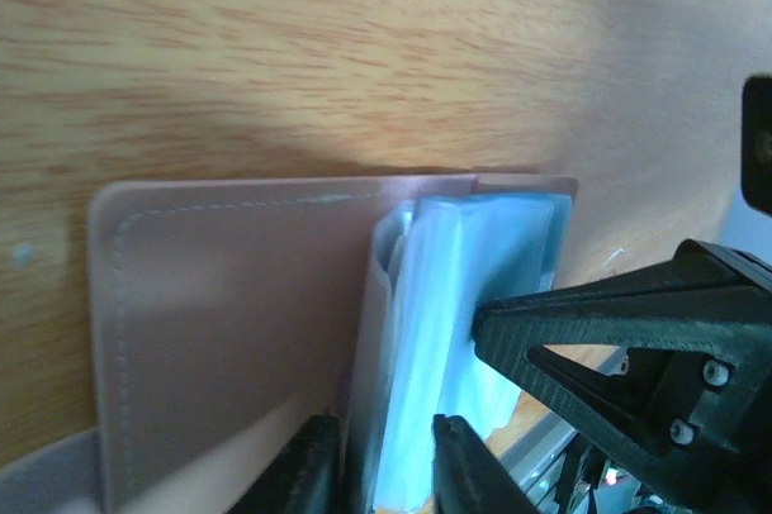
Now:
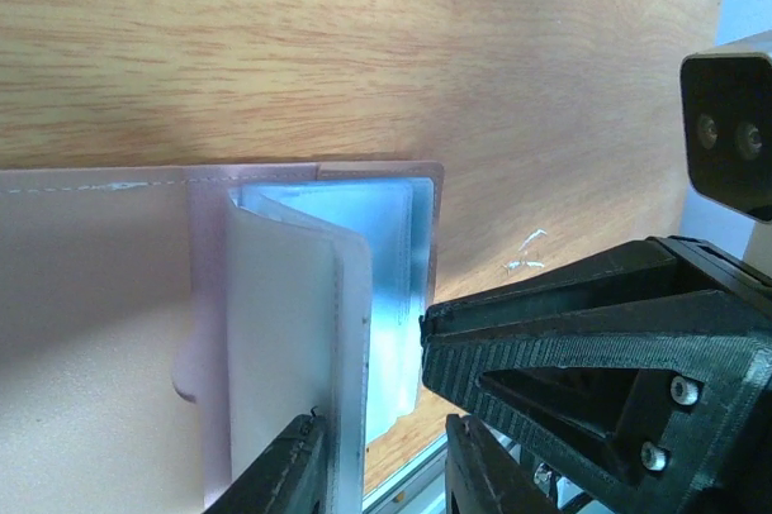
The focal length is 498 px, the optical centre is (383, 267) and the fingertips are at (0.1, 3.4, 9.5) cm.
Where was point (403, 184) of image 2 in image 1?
[547, 202]
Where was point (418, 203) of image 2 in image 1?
[556, 223]
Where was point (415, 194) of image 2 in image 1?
[555, 214]
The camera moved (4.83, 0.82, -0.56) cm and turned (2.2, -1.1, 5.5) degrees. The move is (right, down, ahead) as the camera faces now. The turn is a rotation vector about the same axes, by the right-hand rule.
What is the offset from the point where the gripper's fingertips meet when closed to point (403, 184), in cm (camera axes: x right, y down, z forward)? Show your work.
Same point in image 1: (547, 202)
Lens distortion: small
With the camera's turn undone = (547, 202) rotated by (-2.2, 1.1, -5.5) degrees = (551, 205)
Shift in x = 551 − 403 = 148 px
Pixels from centre = 551 − 383 = 168 px
Depth = (focal length × move right − pixels from centre × move ahead) / shift = (498 × 4.83 − 168 × (-0.56)) / 148 = (2405.34 − (-94.08)) / 148 = 2499.42 / 148 = 16.9 cm
Right of the camera = (x − centre x) × depth / focal length = (403 − 383) × 16.9 / 498 = 0.7 cm
Down from the camera = (y − centre y) × depth / focal length = (184 − 267) × 16.9 / 498 = -2.8 cm
From the fingertips = (right, down, depth) − fingertips = (0.7, -2.8, 16.9) − (0.1, 3.4, 9.5) = (0.6, -6.2, 7.4) cm
Between the fingers? no
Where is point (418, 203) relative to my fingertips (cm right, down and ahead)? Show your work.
Same point in image 1: (556, 223)
Lens distortion: small
With the camera's turn undone = (556, 223) rotated by (-2.2, 1.1, -5.5) degrees = (562, 225)
Shift in x = 562 − 418 = 144 px
Pixels from centre = 562 − 383 = 179 px
Depth = (focal length × move right − pixels from centre × move ahead) / shift = (498 × 4.83 − 179 × (-0.56)) / 144 = (2405.34 − (-100.24)) / 144 = 2505.58 / 144 = 17.4 cm
Right of the camera = (x − centre x) × depth / focal length = (418 − 383) × 17.4 / 498 = 1.2 cm
Down from the camera = (y − centre y) × depth / focal length = (203 − 267) × 17.4 / 498 = -2.2 cm
From the fingertips = (right, down, depth) − fingertips = (1.2, -2.2, 17.4) − (0.1, 3.4, 9.5) = (1.1, -5.6, 7.9) cm
Between the fingers? no
